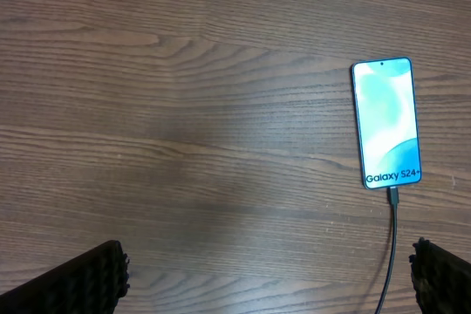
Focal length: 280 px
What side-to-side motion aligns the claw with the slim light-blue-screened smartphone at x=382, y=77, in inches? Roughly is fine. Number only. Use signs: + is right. 6
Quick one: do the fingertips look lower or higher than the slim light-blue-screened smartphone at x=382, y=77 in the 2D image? lower
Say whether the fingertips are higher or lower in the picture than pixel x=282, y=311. higher
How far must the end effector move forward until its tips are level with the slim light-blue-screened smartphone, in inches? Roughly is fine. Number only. 11
